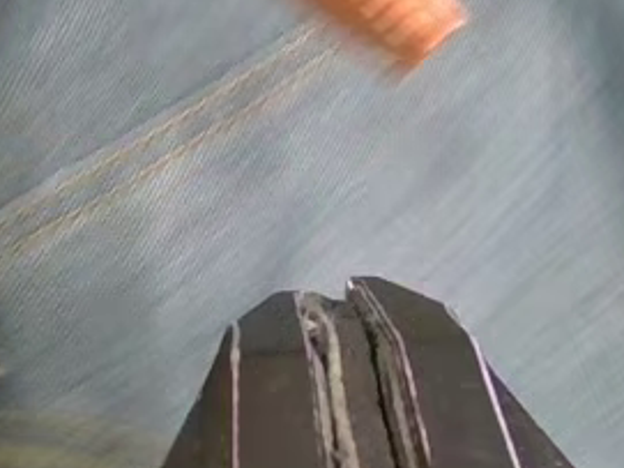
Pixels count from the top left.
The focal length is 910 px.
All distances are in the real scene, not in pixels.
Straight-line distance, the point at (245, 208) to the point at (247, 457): 12.5 centimeters.
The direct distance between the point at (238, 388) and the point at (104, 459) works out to 10.4 centimeters.
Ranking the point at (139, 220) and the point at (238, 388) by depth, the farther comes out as the point at (139, 220).
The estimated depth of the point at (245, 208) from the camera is 18.8 centimeters.
